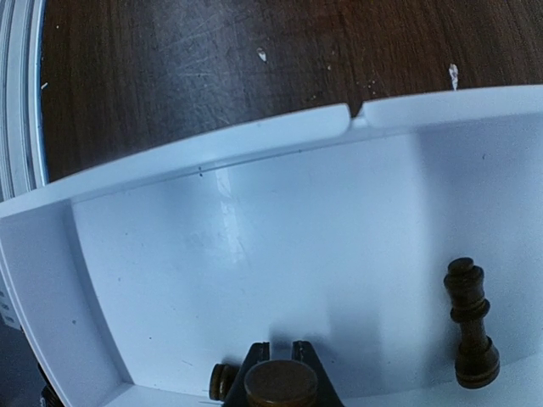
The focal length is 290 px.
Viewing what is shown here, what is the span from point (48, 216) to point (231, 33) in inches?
4.26

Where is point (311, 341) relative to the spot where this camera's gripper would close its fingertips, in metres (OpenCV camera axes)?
(0.011, -0.005, 0.002)

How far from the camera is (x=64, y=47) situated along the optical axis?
0.340 feet

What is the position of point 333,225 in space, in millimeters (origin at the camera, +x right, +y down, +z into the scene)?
(18, 8, 87)

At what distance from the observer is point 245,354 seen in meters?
0.10

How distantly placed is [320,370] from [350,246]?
3.9 centimetres

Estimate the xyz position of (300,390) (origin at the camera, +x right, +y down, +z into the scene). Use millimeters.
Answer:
(6, 48, 62)

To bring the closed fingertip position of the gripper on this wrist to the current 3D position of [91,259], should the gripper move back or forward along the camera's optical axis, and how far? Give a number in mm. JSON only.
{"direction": "forward", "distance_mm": 19}

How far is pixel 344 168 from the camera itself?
0.277ft

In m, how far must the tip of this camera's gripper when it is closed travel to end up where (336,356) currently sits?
0.02

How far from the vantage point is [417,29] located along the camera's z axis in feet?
0.25

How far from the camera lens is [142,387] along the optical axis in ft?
0.38

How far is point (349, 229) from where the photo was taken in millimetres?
87

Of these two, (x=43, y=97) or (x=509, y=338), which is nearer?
(x=509, y=338)

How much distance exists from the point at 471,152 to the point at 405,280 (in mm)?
46

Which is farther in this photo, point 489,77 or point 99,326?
point 99,326

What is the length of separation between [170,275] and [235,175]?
4.6cm

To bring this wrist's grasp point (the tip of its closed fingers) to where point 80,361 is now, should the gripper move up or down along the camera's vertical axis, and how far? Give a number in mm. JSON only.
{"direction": "down", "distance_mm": 21}

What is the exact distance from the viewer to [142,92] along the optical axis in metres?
0.10

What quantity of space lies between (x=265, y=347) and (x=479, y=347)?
0.246ft

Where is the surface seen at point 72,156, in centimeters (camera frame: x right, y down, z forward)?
(-9.4, -2.1, 11.0)

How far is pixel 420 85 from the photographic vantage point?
0.259ft

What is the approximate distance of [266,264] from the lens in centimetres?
9.4

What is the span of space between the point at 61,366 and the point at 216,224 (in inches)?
3.99

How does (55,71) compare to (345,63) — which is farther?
(55,71)
